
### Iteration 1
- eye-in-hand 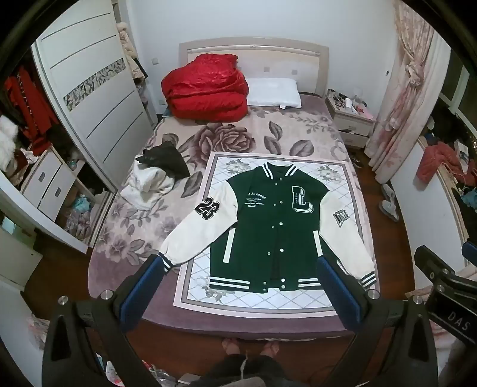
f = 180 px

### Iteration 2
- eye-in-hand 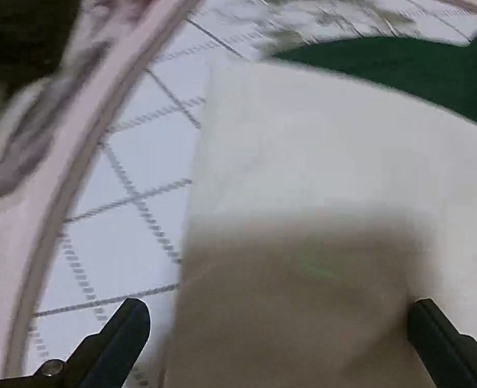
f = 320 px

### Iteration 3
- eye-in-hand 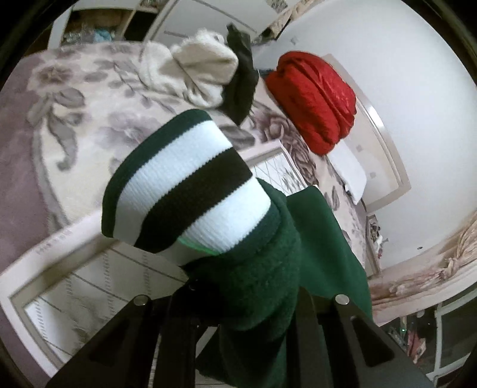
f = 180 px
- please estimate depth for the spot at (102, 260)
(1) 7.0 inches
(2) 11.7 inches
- 1
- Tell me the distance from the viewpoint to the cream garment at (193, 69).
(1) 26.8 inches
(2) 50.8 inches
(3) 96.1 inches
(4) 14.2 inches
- 4
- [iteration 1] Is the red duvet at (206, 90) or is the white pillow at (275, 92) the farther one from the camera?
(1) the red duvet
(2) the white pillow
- 2
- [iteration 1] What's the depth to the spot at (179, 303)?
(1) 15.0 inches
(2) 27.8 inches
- 2
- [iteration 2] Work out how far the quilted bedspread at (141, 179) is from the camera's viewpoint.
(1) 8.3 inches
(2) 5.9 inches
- 1
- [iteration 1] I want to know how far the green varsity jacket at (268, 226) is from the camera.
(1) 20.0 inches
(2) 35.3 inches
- 2
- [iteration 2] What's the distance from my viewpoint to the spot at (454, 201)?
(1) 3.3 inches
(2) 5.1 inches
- 2
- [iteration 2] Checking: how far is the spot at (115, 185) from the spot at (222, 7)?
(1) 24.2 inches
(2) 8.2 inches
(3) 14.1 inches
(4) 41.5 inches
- 2
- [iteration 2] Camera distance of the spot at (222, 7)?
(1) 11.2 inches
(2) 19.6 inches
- 1
